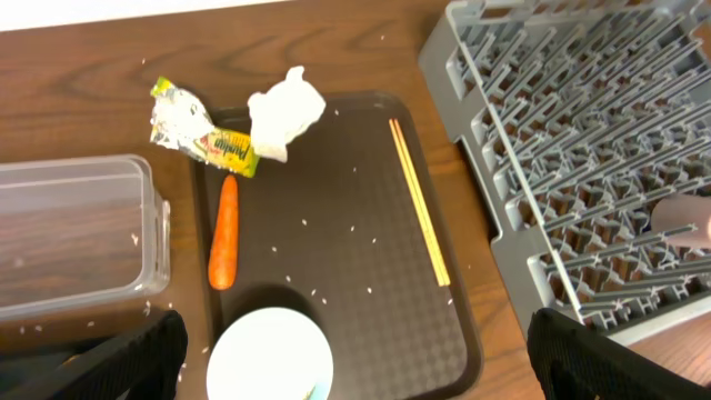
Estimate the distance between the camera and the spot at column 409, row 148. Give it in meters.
0.509 metres.
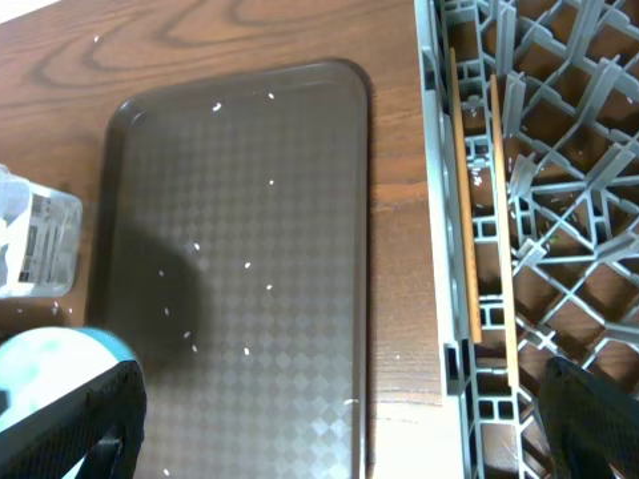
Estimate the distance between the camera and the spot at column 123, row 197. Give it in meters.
0.483 metres.
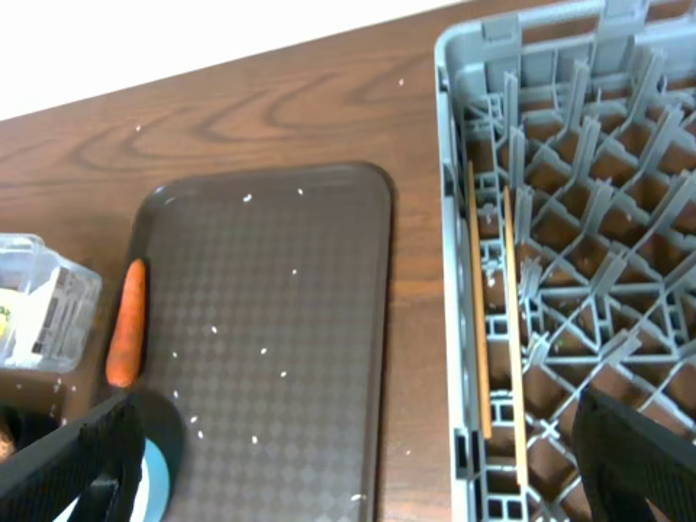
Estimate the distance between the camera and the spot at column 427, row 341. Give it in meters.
0.410 metres.
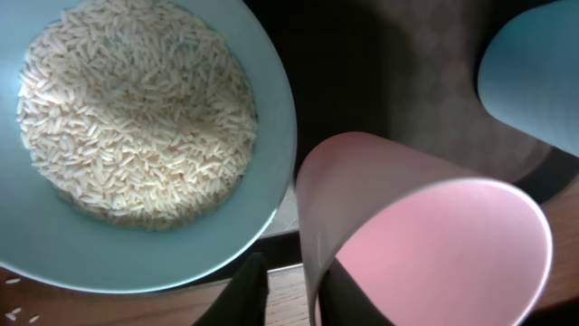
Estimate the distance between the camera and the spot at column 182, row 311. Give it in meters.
0.180 metres.
